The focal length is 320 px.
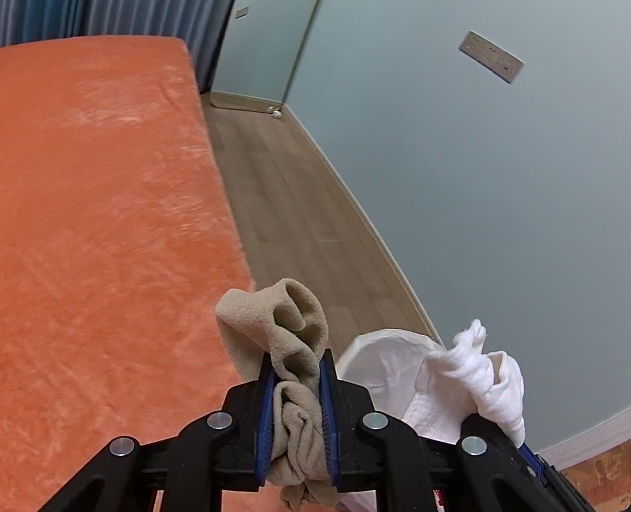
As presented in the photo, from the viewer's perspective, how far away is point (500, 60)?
78.2 centimetres

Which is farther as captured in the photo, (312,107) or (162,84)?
(312,107)

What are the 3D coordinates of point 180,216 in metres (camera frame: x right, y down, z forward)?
(-0.187, -0.056, 0.421)

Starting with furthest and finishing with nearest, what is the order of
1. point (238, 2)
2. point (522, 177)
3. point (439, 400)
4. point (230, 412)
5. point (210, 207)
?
point (238, 2) → point (522, 177) → point (210, 207) → point (439, 400) → point (230, 412)

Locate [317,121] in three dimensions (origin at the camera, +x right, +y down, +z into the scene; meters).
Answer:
(0.020, -0.738, 1.666)

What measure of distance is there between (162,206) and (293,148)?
4.591ft

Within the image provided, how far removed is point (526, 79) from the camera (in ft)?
2.38

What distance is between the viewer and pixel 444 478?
0.06 meters

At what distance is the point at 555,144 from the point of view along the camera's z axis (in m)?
0.69

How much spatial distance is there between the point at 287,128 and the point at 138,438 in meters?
1.89

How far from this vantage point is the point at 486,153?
901mm

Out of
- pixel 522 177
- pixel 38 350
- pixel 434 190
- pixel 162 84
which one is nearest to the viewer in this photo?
pixel 38 350

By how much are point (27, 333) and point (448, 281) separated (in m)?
1.13

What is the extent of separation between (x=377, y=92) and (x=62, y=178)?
1265 mm

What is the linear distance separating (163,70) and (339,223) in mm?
944

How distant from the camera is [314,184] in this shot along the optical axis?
1.54 metres

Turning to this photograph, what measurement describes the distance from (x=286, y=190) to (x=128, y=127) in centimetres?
93.5

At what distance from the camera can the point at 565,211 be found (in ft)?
2.29

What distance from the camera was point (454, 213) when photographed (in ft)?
3.38

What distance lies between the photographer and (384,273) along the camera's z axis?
129.2 cm

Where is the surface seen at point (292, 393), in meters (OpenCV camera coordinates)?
(-0.007, 0.042, 0.093)

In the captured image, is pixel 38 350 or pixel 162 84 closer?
pixel 38 350

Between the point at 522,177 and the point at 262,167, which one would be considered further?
the point at 262,167
